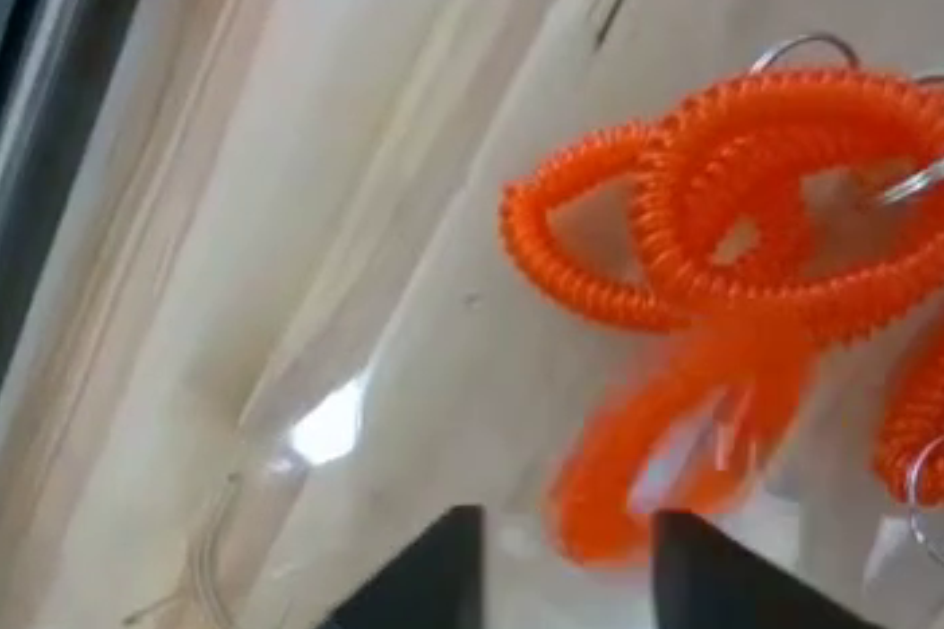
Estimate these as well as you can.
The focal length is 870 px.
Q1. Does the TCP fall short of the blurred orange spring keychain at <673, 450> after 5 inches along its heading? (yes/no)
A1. no

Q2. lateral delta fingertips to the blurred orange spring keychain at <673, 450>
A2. About 0.9 inches to the right, I think.

